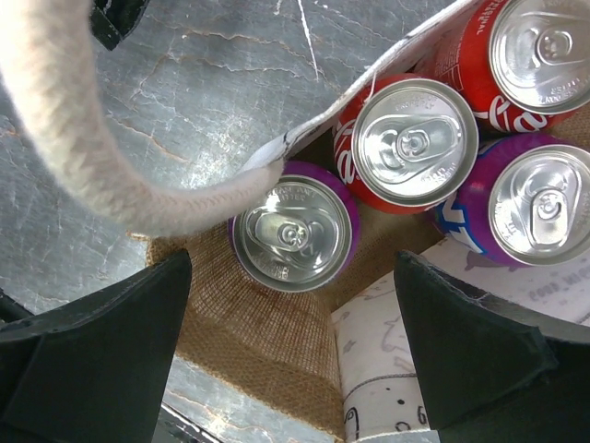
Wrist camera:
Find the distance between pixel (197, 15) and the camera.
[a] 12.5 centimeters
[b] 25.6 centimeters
b

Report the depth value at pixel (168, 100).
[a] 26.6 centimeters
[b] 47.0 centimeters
a

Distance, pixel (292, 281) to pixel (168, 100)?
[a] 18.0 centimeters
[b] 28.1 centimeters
a

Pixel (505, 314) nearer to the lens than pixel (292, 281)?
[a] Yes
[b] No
a

